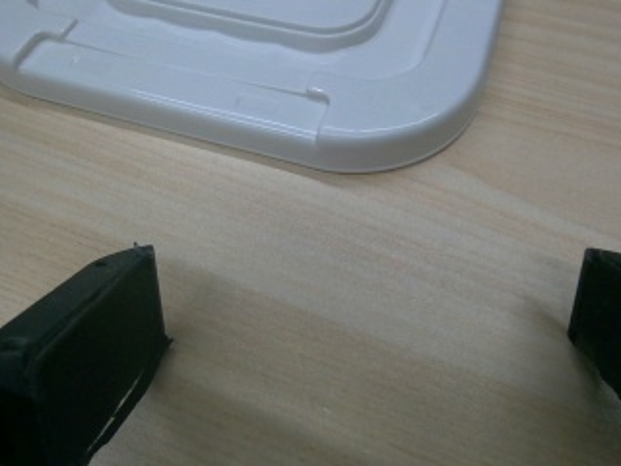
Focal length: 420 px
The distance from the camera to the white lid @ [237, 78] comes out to 12 cm.
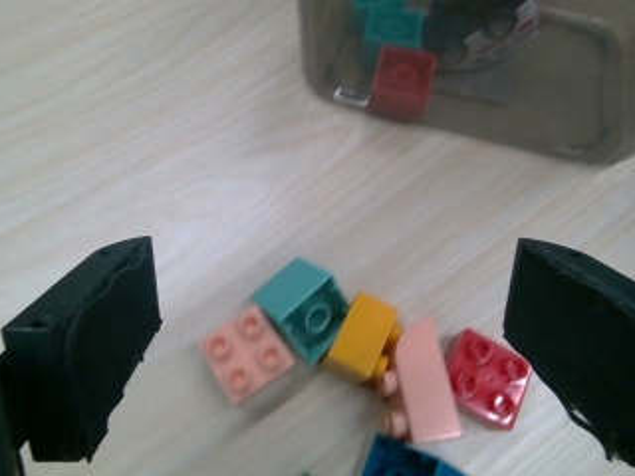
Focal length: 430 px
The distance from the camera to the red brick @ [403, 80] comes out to 23 cm.
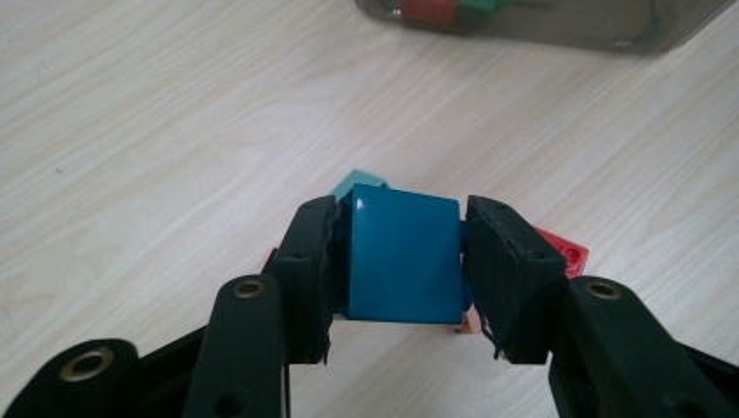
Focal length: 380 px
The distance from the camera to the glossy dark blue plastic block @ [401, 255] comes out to 9 cm.
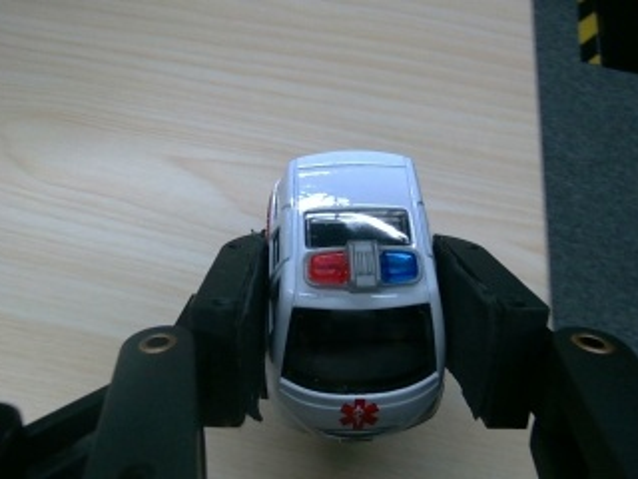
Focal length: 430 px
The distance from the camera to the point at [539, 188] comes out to 17 cm.
